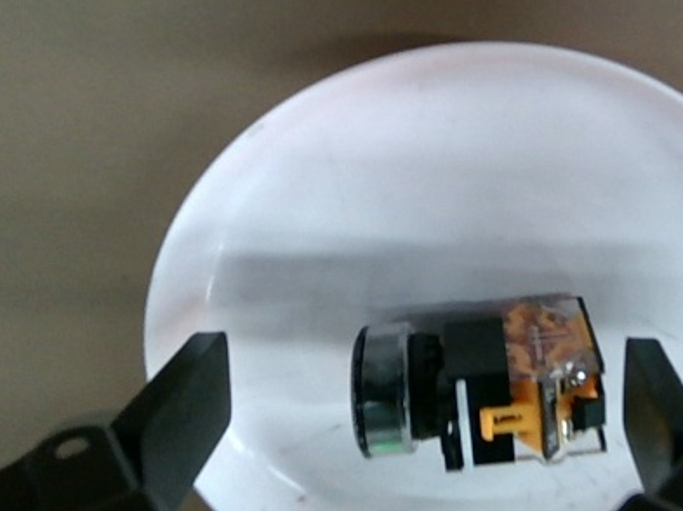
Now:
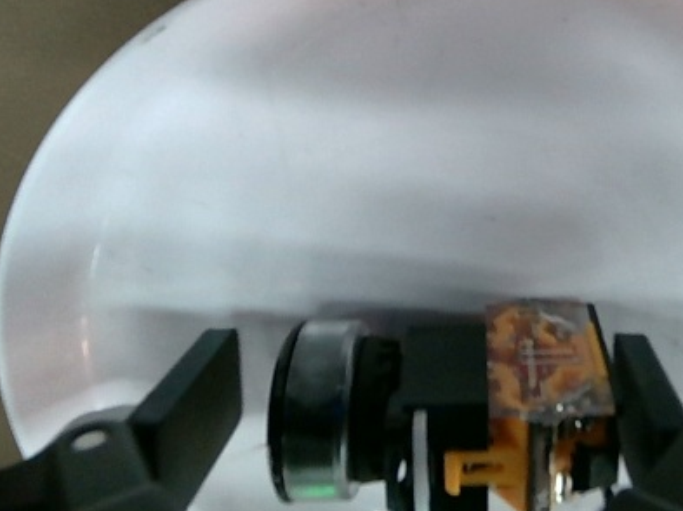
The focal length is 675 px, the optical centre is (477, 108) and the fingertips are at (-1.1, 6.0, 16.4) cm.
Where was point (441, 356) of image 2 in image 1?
[471, 342]
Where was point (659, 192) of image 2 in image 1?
[622, 208]
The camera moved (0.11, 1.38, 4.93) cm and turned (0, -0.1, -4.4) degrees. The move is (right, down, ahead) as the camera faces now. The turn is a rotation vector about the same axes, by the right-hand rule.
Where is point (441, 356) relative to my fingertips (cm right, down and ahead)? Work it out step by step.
In image 1: (471, 342)
Lens distortion: small, but there's too little parallax to triangulate reliably
Estimated depth: about 13.4 cm
Right of the camera = (x - centre x) * depth / focal length = (441 - 477) * 13.4 / 675 = -0.7 cm
Down from the camera = (y - centre y) * depth / focal length = (356 - 108) * 13.4 / 675 = 4.9 cm
From the fingertips = (right, down, depth) - fingertips = (-0.7, 4.9, 13.4) - (-1.1, 6.0, 16.4) = (0.4, -1.1, -3.0) cm
Is that point where the fingertips would close? maybe
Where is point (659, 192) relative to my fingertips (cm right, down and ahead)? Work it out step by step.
In image 1: (622, 208)
Lens distortion: small
With the camera's turn undone = (622, 208) rotated by (0, 0.1, 4.4) degrees = (615, 219)
Shift in x = 615 - 659 = -44 px
Pixels from centre = 615 - 477 = 138 px
Depth = (focal length * move right - pixels from centre * move ahead) / shift = (675 * 0.11 - 138 * 4.93) / (-44) = (74.25 - 680.34) / (-44) = -606.09 / (-44) = 13.8 cm
Right of the camera = (x - centre x) * depth / focal length = (659 - 477) * 13.8 / 675 = 3.7 cm
Down from the camera = (y - centre y) * depth / focal length = (192 - 108) * 13.8 / 675 = 1.7 cm
From the fingertips = (right, down, depth) - fingertips = (3.7, 1.7, 13.8) - (-1.1, 6.0, 16.4) = (4.8, -4.3, -2.6) cm
Is that point where the fingertips would close? no
